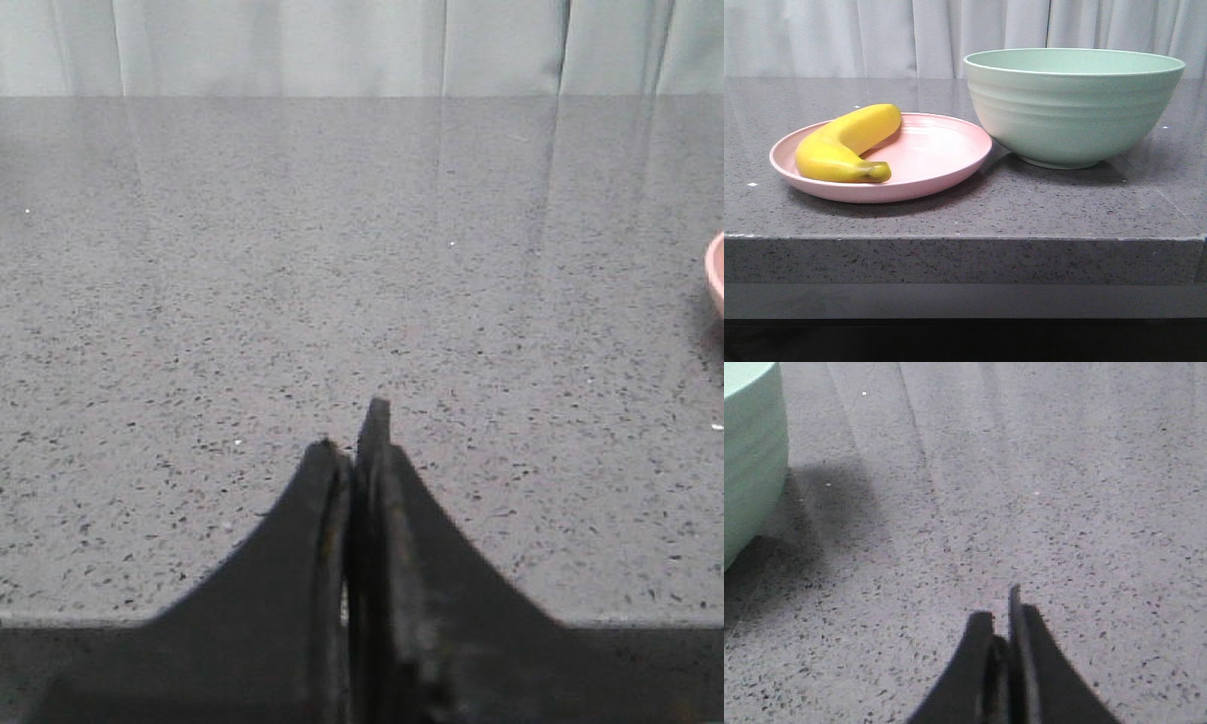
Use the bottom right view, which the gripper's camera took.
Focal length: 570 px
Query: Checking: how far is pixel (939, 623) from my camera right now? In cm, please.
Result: Approximately 24.7cm.
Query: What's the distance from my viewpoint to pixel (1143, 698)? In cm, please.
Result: I'd say 19.4cm.
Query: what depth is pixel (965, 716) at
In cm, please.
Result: 7.9cm from the camera.
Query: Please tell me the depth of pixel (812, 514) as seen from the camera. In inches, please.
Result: Roughly 14.1in.
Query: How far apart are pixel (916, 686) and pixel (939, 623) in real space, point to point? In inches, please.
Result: Estimated: 1.3in.
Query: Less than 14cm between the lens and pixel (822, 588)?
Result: no
